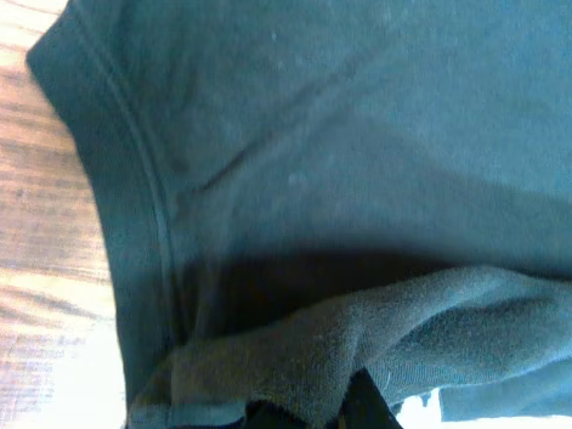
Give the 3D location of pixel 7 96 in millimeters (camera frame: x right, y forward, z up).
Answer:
(-85, 130, 36)

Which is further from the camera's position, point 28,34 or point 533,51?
point 533,51

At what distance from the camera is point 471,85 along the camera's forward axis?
0.156 m

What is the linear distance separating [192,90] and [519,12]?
0.137 meters

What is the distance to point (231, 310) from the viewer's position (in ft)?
0.500

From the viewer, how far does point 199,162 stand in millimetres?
142

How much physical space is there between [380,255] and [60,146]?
0.400ft

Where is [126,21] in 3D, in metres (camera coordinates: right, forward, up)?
(-0.050, 0.130, 0.061)

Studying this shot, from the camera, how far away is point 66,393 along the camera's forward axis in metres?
0.148

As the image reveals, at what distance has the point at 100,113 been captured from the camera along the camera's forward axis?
13.3 cm

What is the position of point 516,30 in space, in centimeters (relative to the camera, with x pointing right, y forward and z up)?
(9.7, 15.6, 7.7)

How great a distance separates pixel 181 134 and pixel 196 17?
3.9 cm

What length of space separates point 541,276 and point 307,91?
5.47 inches

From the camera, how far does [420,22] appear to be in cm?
14.8

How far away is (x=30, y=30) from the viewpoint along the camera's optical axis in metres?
0.128

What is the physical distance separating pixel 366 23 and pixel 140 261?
0.119 m

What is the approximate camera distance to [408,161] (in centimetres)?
15.8

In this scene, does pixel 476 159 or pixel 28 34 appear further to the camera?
pixel 476 159

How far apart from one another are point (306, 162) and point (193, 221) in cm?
4.7

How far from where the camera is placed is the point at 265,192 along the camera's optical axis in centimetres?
15.0
